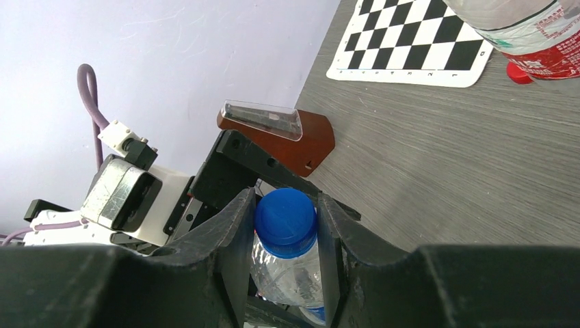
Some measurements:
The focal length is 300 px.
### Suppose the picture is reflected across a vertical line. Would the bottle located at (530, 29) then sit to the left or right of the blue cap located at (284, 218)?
left

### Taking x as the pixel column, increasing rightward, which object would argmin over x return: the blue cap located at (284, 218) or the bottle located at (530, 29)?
the blue cap

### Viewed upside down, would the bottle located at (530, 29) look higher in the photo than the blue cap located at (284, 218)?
no

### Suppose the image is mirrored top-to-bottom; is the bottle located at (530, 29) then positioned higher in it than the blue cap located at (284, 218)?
no

